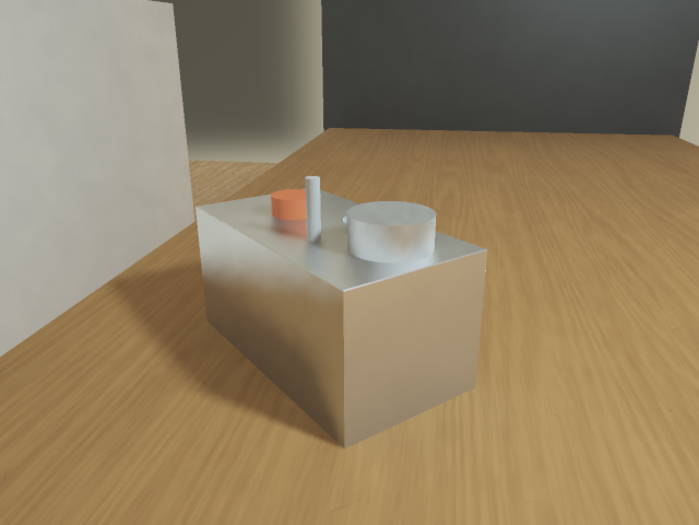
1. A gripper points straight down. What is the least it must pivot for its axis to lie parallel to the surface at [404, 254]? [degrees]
0°.
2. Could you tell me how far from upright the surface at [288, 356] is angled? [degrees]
0°.
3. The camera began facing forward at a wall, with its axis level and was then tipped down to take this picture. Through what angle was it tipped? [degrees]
21°.
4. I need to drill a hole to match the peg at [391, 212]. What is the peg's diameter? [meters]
0.041 m.
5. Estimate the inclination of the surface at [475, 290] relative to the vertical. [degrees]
0°.
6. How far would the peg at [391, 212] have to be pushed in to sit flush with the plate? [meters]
0.017 m.
